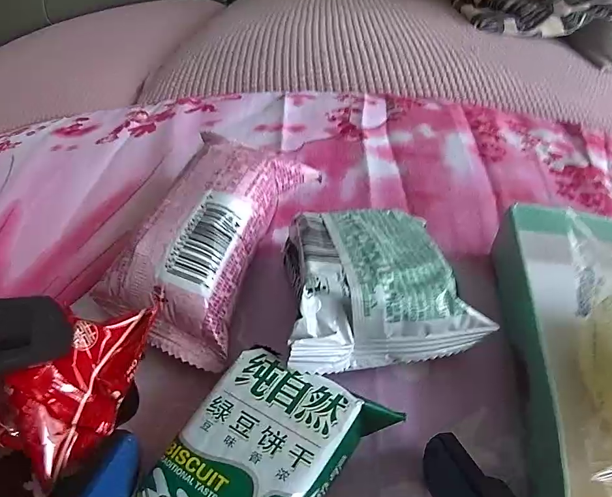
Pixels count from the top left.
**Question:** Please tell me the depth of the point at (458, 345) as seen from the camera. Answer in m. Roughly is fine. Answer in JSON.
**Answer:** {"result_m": 0.12}

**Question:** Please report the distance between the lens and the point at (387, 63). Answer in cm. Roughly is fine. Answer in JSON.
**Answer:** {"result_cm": 32}

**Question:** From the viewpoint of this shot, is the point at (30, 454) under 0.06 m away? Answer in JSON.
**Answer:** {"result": false}

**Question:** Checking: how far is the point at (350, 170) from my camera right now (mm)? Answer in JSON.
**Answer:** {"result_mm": 211}

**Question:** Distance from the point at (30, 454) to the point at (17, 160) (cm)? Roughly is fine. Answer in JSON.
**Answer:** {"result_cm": 25}

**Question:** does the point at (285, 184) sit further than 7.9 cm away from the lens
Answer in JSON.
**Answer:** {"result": true}

